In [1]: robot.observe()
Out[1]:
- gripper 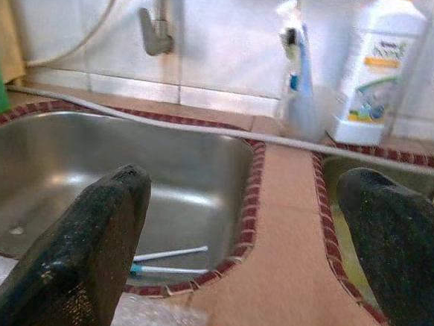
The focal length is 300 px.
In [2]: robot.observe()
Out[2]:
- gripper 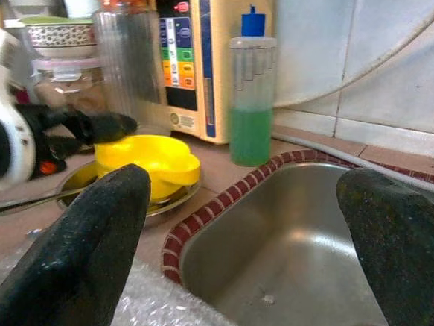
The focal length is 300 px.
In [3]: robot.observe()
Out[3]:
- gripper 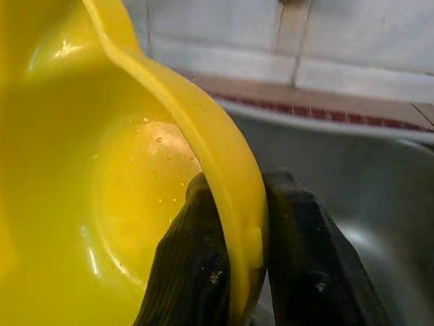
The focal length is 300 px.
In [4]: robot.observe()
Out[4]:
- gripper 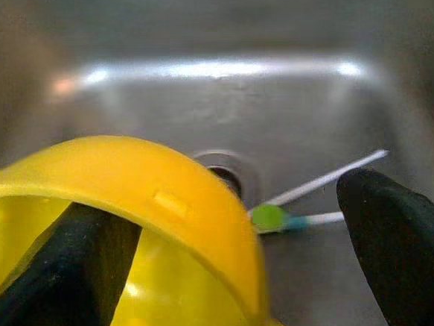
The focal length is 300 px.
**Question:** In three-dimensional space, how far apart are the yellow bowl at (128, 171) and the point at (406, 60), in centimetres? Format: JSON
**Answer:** {"answer_cm": 27.3}

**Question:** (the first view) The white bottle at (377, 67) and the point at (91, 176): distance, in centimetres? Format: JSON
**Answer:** {"answer_cm": 50.8}

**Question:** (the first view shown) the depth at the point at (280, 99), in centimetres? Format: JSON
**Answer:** {"answer_cm": 53.6}

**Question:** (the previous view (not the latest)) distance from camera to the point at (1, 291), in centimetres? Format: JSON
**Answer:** {"answer_cm": 12.2}

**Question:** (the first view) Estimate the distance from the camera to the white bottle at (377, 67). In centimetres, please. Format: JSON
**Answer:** {"answer_cm": 40.7}

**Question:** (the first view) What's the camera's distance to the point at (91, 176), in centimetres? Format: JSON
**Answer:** {"answer_cm": 56.9}

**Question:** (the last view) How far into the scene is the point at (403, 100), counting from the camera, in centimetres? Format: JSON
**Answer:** {"answer_cm": 26.6}

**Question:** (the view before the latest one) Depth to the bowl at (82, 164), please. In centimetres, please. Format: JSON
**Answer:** {"answer_cm": 14.1}

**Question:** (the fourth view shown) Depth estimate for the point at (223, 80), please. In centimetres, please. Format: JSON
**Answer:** {"answer_cm": 31.1}

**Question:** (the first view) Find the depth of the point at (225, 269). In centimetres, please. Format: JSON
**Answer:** {"answer_cm": 23.5}

